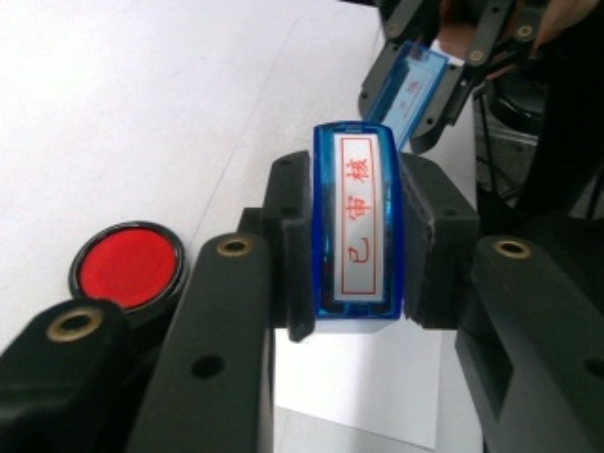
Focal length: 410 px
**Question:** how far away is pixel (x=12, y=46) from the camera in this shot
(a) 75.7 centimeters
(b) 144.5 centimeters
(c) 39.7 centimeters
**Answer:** (c)

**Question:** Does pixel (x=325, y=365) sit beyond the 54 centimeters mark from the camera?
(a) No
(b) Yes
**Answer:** (a)

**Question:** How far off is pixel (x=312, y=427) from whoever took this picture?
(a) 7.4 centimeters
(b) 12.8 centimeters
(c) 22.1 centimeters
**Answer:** (c)

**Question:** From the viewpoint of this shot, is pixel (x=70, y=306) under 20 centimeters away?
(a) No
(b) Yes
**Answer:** (b)

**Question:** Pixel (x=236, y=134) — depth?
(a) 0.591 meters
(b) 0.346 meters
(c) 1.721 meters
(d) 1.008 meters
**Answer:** (b)

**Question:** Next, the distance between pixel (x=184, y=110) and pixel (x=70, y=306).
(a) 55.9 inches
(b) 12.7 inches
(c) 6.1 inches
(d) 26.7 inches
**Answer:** (b)

